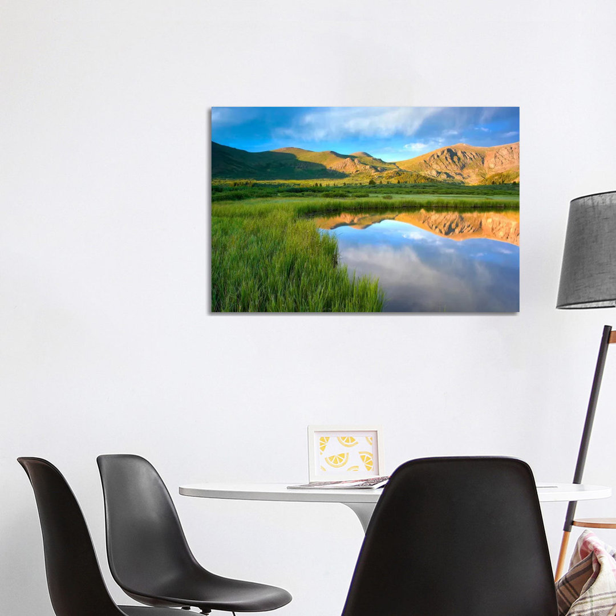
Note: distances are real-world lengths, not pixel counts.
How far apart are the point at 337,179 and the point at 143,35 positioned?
3.24 ft

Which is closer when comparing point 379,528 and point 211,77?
point 379,528

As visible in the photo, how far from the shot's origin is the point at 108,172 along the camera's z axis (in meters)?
2.88

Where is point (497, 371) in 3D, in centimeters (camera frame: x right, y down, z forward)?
(76, 25, 285)

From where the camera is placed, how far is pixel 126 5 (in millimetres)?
2920

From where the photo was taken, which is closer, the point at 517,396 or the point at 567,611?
the point at 567,611

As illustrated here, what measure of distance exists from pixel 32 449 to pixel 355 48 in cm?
207

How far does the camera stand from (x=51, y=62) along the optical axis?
2.91 meters

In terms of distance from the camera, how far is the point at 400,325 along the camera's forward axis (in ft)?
9.40

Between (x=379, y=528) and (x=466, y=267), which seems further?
(x=466, y=267)

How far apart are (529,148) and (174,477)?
1952mm

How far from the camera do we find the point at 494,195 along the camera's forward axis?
9.56 ft

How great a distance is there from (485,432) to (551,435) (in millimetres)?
269

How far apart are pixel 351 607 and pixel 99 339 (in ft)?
6.01

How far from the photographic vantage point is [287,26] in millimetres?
2926

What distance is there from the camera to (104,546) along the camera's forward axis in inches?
109

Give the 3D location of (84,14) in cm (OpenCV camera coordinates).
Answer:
(-91, -120, 292)

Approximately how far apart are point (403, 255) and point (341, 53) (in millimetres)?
869

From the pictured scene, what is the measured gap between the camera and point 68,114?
2.90 m

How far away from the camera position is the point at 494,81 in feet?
9.62

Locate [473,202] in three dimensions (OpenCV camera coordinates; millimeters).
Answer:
(675, -430, 2918)
